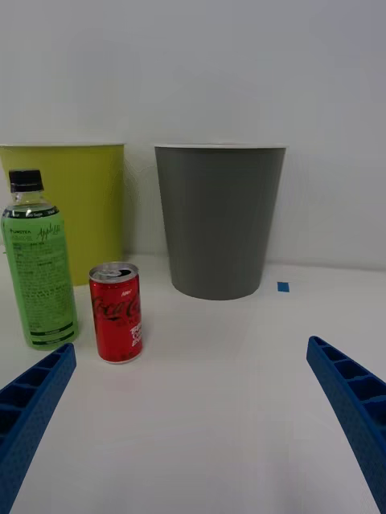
How long is the small red can from one end to the other, in cm? Answer in a sentence.
I make the small red can about 11.1 centimetres.
How much is the width of the small red can, in cm? Tell me briefly.
Around 5.2 centimetres across.
Estimate the gray bin seen at (218, 220)'s real width, not how big it looks in the image. Use cm. Answer in a sentence.
I'd say 16.5 centimetres.
Can you tell me whether the gray bin seen at (218, 220) or the small red can is closer to the camera? Answer in a sentence.
The small red can is nearer the lens.
Find the depth of the light green bin seen at (84, 210). Use cm. Answer in a sentence.
It's 49.1 centimetres away.
